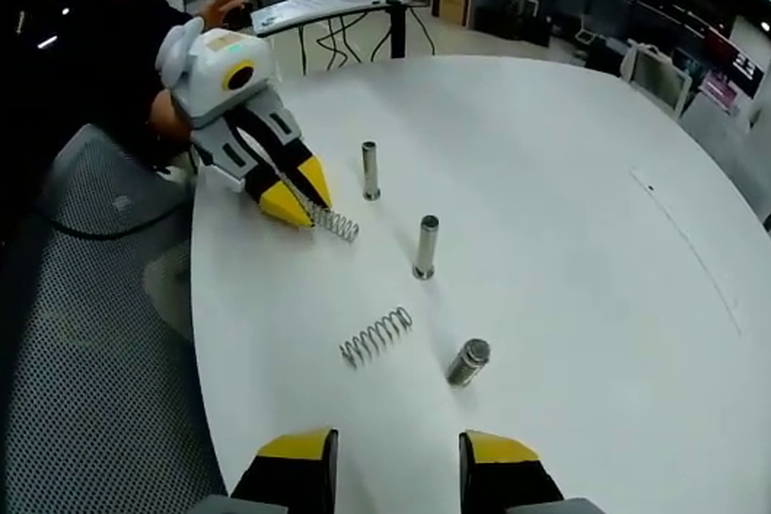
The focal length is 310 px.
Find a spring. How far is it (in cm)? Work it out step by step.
Pixel: (375, 337)
Edge pixels: (344, 359), (408, 316)
Size in pixels = sqrt((408 - 344)**2 + (359 - 316)**2) = 77 px
True size ~ 5.5 cm
Depth = focal length * true size / size in pixels = 310 * 5.5 / 77 = 22.1 cm
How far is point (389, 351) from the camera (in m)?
0.211
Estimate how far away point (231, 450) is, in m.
0.175
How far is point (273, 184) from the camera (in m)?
0.217
